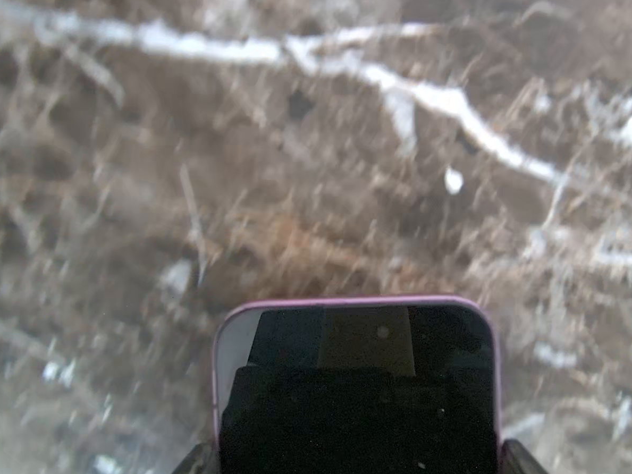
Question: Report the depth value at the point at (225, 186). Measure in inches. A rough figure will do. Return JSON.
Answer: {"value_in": 4}

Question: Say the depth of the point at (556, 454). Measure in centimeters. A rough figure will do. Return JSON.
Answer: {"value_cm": 10}

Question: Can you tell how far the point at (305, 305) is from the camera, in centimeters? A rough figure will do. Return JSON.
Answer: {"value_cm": 10}

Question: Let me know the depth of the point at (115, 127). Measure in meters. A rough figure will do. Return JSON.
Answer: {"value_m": 0.10}

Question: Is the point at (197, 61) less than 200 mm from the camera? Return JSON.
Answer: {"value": true}

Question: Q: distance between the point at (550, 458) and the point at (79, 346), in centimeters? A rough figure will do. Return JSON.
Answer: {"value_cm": 14}

